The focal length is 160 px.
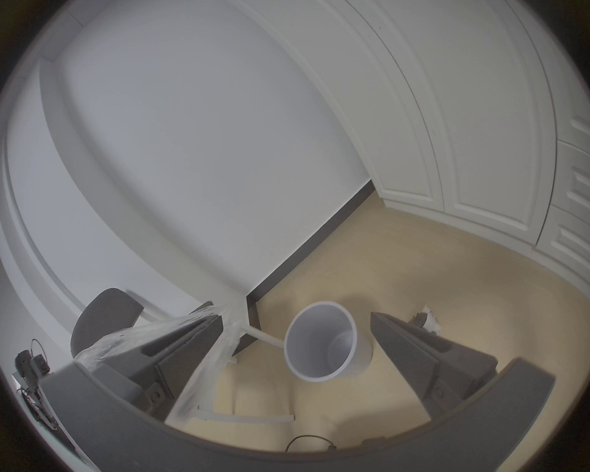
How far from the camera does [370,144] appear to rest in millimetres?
624

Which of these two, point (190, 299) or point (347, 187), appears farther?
point (347, 187)

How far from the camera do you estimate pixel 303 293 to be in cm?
86.9

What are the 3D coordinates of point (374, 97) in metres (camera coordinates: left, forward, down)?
(-0.278, 0.416, -0.485)

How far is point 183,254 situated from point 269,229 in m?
0.518

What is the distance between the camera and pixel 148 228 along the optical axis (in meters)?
0.648

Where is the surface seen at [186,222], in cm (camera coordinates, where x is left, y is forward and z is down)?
(58.3, 75.8, -7.3)

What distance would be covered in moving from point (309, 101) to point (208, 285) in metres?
1.173

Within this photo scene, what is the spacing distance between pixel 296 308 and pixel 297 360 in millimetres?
410

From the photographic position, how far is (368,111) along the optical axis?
486mm

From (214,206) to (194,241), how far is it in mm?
235

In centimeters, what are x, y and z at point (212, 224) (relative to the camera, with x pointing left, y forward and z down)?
(44.7, 81.5, -6.0)

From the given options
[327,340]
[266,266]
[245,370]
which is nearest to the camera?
[327,340]

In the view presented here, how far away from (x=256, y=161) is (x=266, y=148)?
0.090m

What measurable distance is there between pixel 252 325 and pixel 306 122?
119.2 cm

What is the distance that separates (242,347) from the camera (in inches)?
31.45

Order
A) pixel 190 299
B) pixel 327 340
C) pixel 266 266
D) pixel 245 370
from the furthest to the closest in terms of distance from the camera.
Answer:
pixel 266 266
pixel 245 370
pixel 190 299
pixel 327 340

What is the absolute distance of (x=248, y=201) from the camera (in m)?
0.840

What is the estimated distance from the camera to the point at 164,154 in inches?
23.81

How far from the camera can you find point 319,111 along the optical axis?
2.593 ft

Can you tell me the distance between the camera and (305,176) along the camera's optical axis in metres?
0.901

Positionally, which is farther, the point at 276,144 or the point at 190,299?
the point at 276,144

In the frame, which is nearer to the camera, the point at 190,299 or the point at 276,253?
the point at 190,299
